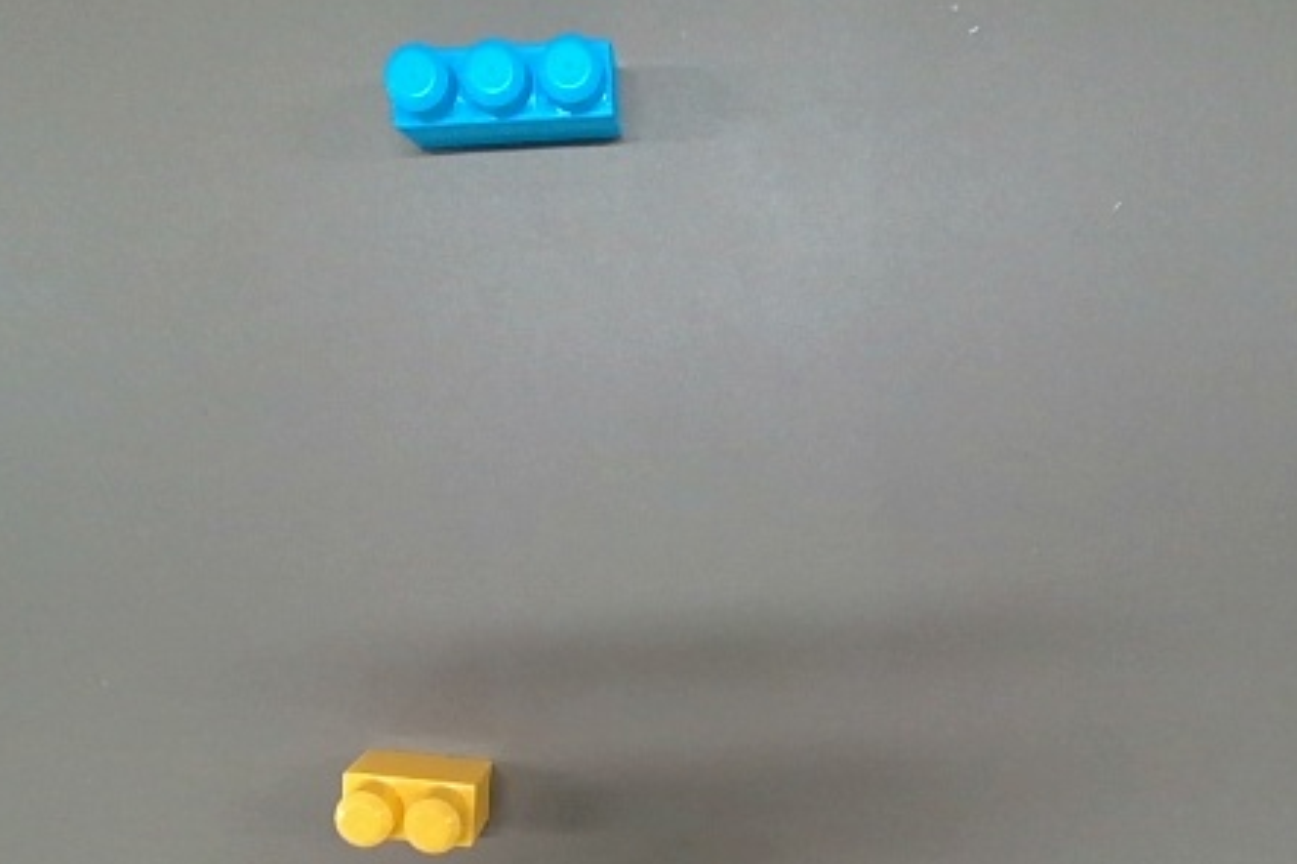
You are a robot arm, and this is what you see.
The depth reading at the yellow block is 51.6 cm.
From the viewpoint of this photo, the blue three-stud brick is 46.0 cm away.
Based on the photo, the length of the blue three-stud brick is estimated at 9.2 cm.
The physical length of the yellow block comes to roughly 6.5 cm.
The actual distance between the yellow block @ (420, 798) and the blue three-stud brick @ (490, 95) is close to 30.5 cm.
